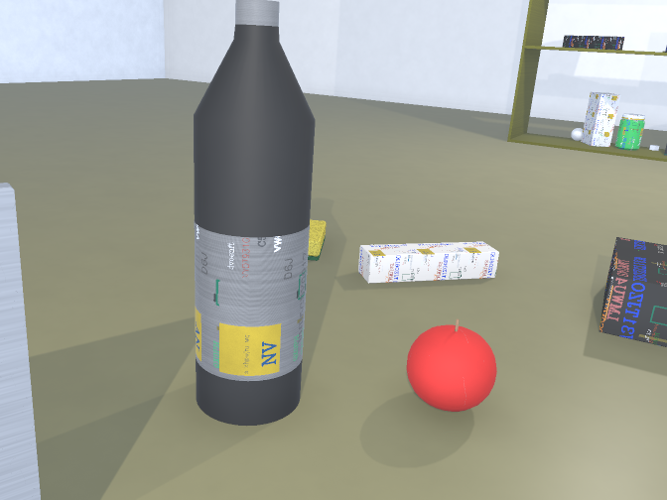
Question: Which is nearer to us in this shot, pixel x=661, y=327 or the bottle at x=251, y=226? Use a full sentence.
Answer: Between pixel x=661, y=327 and the bottle at x=251, y=226, the one that comes first in depth is the bottle at x=251, y=226.

Question: Taking 200 centimeters as the threshold, is the box at x=659, y=296 beyond it from the camera? (yes/no)
Answer: No.

Question: Work out how far pixel x=168, y=165 is from the camera's viewpoint. Answer in centimetres. Tell me briefly.
Answer: From the lens, pixel x=168, y=165 is about 138.2 centimeters away.

Question: How far into the scene is pixel x=610, y=292, counting from the camera in centimetres? Tell me briefly.
Answer: Pixel x=610, y=292 has a depth from the camera of 66.8 centimeters.

Question: i need the depth for pixel x=640, y=337
Answer in centimetres. Use a full sentence.
Answer: From the viewpoint of this photo, pixel x=640, y=337 is 66.8 centimeters away.

